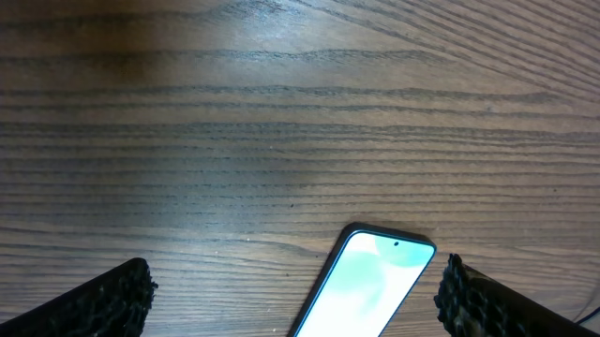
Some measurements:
Estimate how far point (x=244, y=285) lies from point (x=303, y=322) in the physical scene. Answer in cm. Return JSON.
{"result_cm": 5.5}
distance from camera to point (x=262, y=67)? Answer in cm. Return JSON.
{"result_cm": 13.8}
whats closer to the camera point (x=97, y=143) or point (x=424, y=261)
Return JSON.
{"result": "point (x=97, y=143)"}
camera to point (x=244, y=285) distance pls
Answer in cm. Return JSON.
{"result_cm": 19.4}
Quick one: depth of point (x=215, y=104)? Answer in cm. Return JSON.
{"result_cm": 14.0}
How far is point (x=303, y=322) from me, looking through this camera? Answer in cm. Return JSON.
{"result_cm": 21.5}
